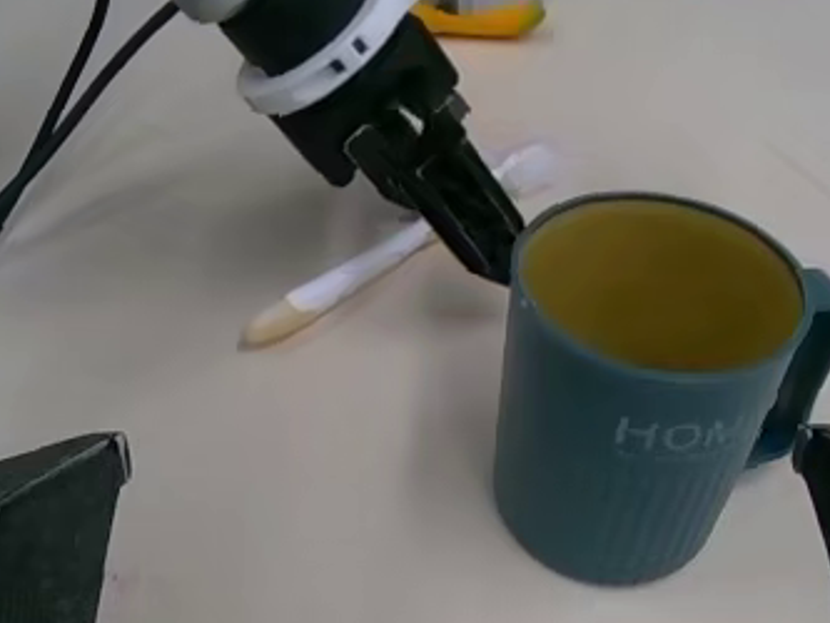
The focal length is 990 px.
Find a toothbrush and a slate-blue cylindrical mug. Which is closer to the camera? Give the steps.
Toothbrush: pixel (524, 170), depth ≈ 44.3 cm
Slate-blue cylindrical mug: pixel (684, 389), depth ≈ 22.5 cm
Compare the depths: 22.5 < 44.3
Closer to the camera: slate-blue cylindrical mug
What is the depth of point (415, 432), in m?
0.339
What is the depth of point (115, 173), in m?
0.450
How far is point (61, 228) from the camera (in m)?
0.422
